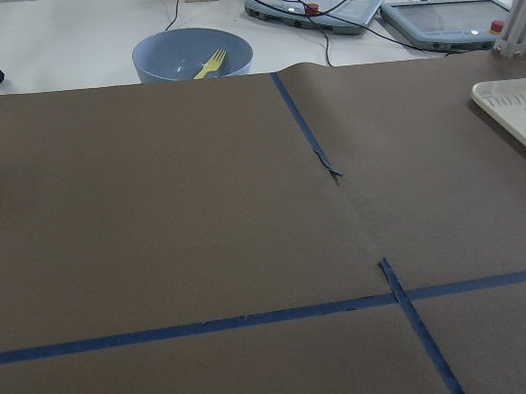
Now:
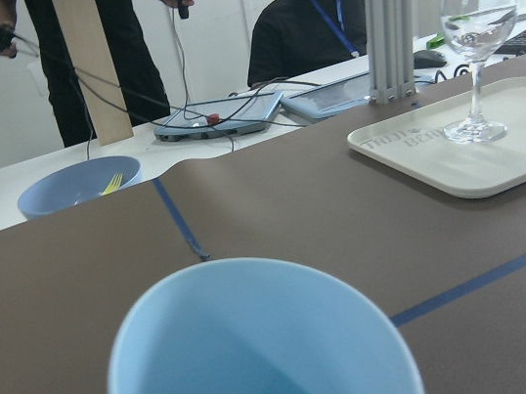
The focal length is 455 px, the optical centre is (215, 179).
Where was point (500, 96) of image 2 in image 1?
out of view
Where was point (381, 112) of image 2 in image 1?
[502, 65]
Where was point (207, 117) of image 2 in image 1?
[305, 6]
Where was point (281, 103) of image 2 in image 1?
[380, 8]
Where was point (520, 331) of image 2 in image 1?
out of view
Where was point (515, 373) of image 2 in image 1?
out of view
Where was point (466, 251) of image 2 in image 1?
out of view
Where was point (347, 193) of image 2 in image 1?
[465, 147]
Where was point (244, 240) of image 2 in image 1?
[370, 167]
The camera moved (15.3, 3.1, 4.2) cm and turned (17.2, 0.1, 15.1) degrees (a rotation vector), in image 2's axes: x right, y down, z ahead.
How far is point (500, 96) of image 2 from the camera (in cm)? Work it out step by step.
Match in image 1: out of view, so can't triangulate
Depth ≈ 64.4 cm
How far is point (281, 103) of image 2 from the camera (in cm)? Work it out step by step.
Match in image 1: (380, 8)
Lens distortion: small
With the camera's turn undone = (380, 8) rotated by (-17.2, -0.1, -15.1) degrees = (338, 117)
Parallax in x = 338 − 281 = 57 px
Pixels from centre = 338 − 215 = 123 px
Depth = (focal length × move right − pixels from centre × move ahead) / parallax = (455 × 15.3 − 123 × 4.2) / 57 = (6961.5 − 516.6) / 57 = 6444.9 / 57 = 113.1 cm
